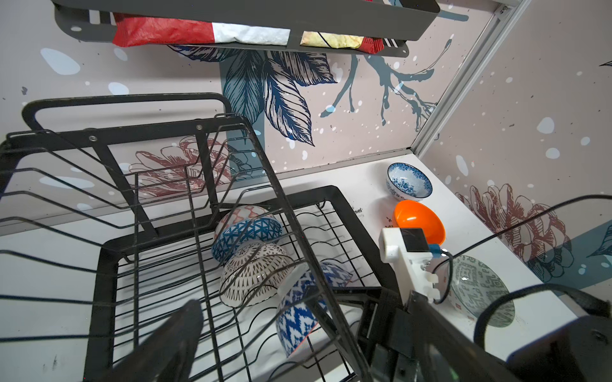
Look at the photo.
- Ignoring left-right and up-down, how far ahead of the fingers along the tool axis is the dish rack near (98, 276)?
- 145 millimeters
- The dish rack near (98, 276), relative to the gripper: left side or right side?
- Left
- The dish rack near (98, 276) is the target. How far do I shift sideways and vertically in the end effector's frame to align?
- Left by 278 millimeters, then down by 144 millimeters
